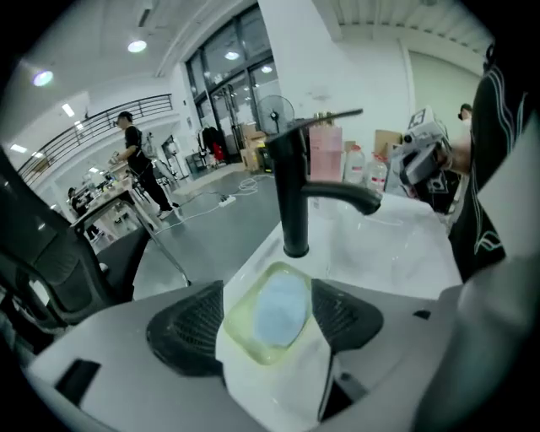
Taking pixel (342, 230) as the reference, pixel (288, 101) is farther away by one hundred eighty-two centimetres.
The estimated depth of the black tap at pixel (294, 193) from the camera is fifteen centimetres.
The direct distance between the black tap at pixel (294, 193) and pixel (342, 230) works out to twenty centimetres.
